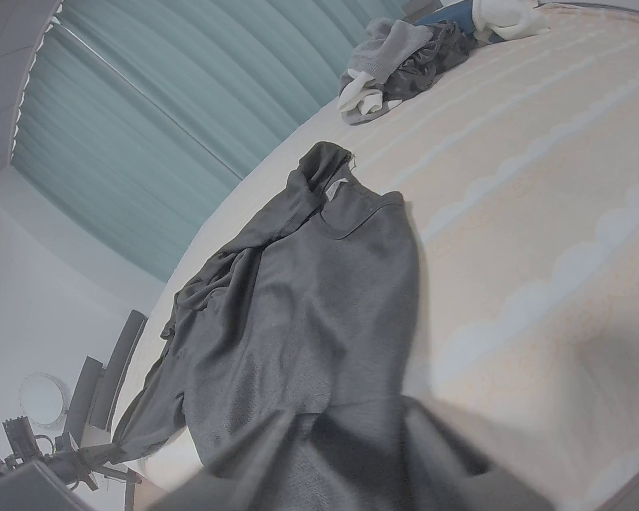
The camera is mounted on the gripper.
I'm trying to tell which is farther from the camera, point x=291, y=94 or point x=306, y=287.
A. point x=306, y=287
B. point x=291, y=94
B
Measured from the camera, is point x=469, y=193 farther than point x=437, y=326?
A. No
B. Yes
B
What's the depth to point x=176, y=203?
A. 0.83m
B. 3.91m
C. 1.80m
C
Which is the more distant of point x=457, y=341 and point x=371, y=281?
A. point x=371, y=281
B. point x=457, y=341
A
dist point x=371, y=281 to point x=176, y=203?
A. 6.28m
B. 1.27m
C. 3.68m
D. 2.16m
D
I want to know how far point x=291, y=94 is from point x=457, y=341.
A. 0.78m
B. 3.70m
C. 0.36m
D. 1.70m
D
